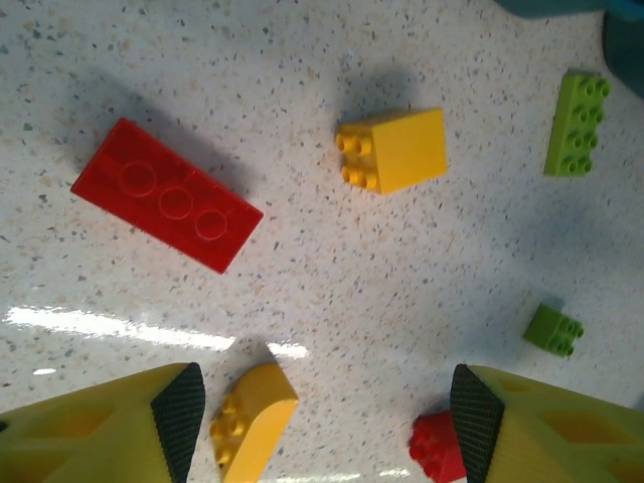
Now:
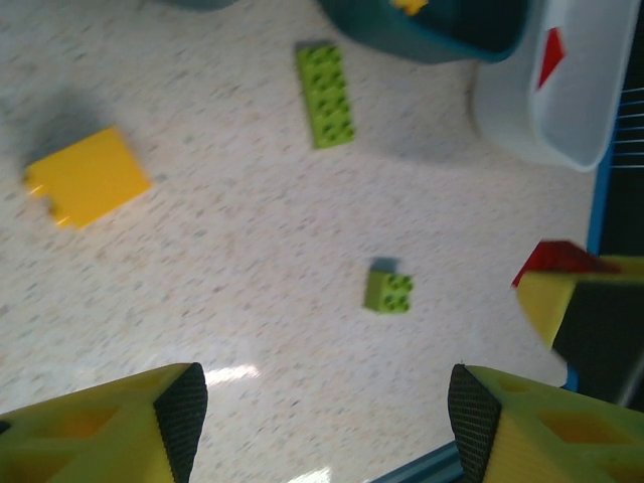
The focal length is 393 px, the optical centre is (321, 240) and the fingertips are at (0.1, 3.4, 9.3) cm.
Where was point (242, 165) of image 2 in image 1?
[485, 172]
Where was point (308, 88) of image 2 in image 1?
[567, 115]
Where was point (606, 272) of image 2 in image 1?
out of view
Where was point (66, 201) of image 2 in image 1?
[383, 167]
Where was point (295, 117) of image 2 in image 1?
[541, 139]
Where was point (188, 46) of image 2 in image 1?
[490, 46]
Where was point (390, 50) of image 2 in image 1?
out of view
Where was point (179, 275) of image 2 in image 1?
[404, 257]
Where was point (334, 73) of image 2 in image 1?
[594, 107]
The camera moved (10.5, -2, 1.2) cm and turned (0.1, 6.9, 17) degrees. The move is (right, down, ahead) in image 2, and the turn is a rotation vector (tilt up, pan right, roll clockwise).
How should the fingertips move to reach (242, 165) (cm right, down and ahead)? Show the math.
Match in image 1: (485, 172)
Lens distortion: small
Without the rotation = (485, 172) rotated by (-0.1, -6.9, -17) degrees = (407, 139)
Parallax in x = 407 - 242 = 165 px
Pixels from centre = 407 - 321 = 86 px
Depth = (focal length * move right - pixels from centre * move ahead) / parallax = (393 * 10.5 - 86 * 1.2) / 165 = (4126.5 - 103.2) / 165 = 4023.3 / 165 = 24.4 cm
Right of the camera = (x - centre x) * depth / focal length = (242 - 321) * 24.4 / 393 = -4.9 cm
Down from the camera = (y - centre y) * depth / focal length = (165 - 240) * 24.4 / 393 = -4.7 cm
Offset = (right, down, depth) - fingertips = (-4.9, -4.7, 24.4) - (0.1, 3.4, 9.3) = (-5.0, -8.1, 15.1) cm
Between the fingers? no
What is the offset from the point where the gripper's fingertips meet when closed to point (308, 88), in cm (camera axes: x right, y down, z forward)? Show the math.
Match in image 1: (567, 115)
Lens distortion: small
Without the rotation = (567, 115) rotated by (-0.1, -6.9, -17) degrees = (463, 67)
Parallax in x = 463 - 308 = 155 px
Pixels from centre = 463 - 321 = 142 px
Depth = (focal length * move right - pixels from centre * move ahead) / parallax = (393 * 10.5 - 142 * 1.2) / 155 = (4126.5 - 170.4) / 155 = 3956.1 / 155 = 25.5 cm
Right of the camera = (x - centre x) * depth / focal length = (308 - 321) * 25.5 / 393 = -0.8 cm
Down from the camera = (y - centre y) * depth / focal length = (88 - 240) * 25.5 / 393 = -9.9 cm
Offset = (right, down, depth) - fingertips = (-0.8, -9.9, 25.5) - (0.1, 3.4, 9.3) = (-0.9, -13.3, 16.2) cm
Between the fingers? no
